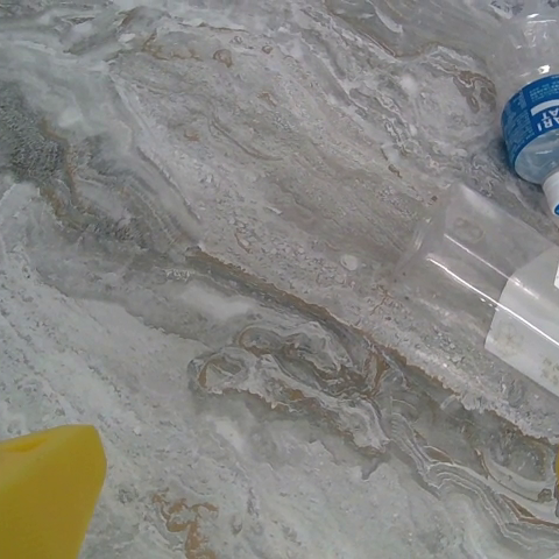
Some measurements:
Using the usual image convention with the origin at the top-left corner, which has a greater row index: the white label seen at <552, 332> or the blue-labelled bottle seen at <554, 124>?
1) the blue-labelled bottle 2) the white label
2
After flipping this image so left swaps with right, is the white label seen at <552, 332> on the right or left?
1) left 2) right
1
If the white label seen at <552, 332> were moved across to the opposite side of the gripper, which way would it go in the image, left or right?
1) right 2) left
2
Which side, right or left, should the arm veer to avoid clipping the blue-labelled bottle seen at <554, 124>?
1) right 2) left
2
